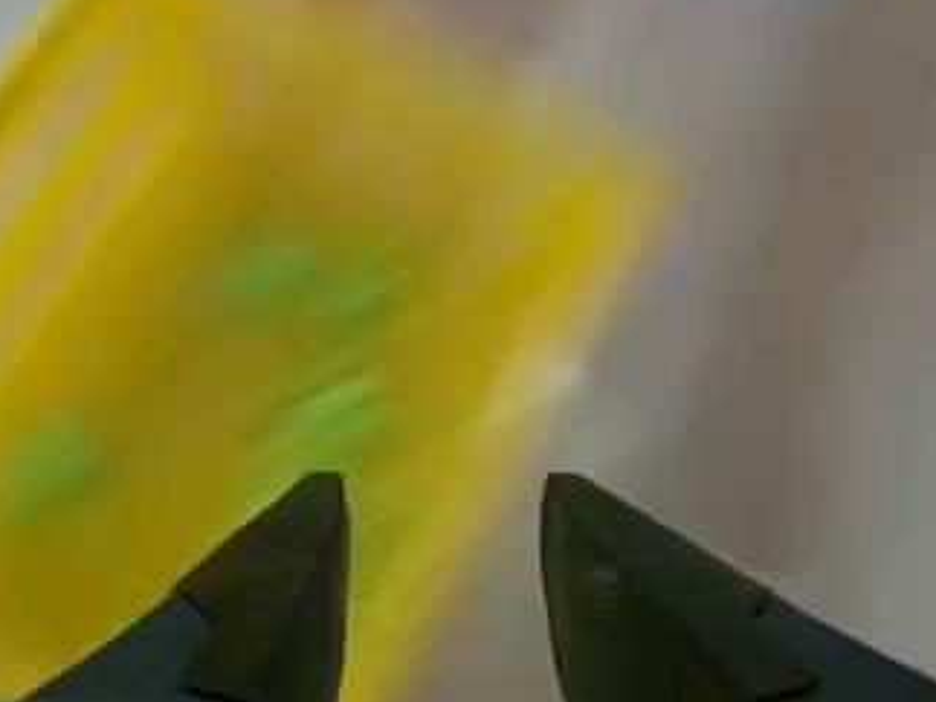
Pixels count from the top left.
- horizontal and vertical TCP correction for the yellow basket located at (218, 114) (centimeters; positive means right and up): [-4, +3]
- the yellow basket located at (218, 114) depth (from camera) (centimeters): 21
